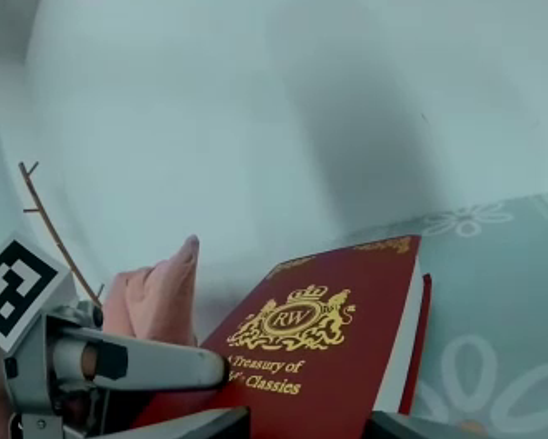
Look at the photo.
point column 303, row 409 depth value (mm) ... 88
point column 361, row 187 distance from point column 450, row 311 (mm) ... 339
depth difference (point column 361, row 187 farther than point column 450, row 311) (mm) ... 302
distance to point column 137, row 286 minus distance to point column 342, row 150 (mm) ... 256
lens-to-point column 334, row 69 distance (mm) ... 462
point column 137, row 127 z-depth (mm) ... 834
